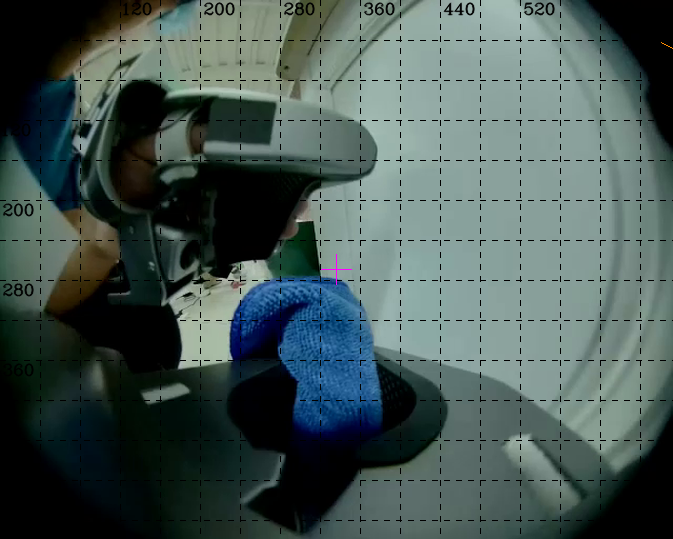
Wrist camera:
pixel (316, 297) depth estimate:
6.2 cm
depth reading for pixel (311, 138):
5.3 cm
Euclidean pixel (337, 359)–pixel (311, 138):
8.8 cm
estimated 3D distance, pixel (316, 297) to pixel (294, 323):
1.4 cm
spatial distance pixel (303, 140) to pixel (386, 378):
10.8 cm
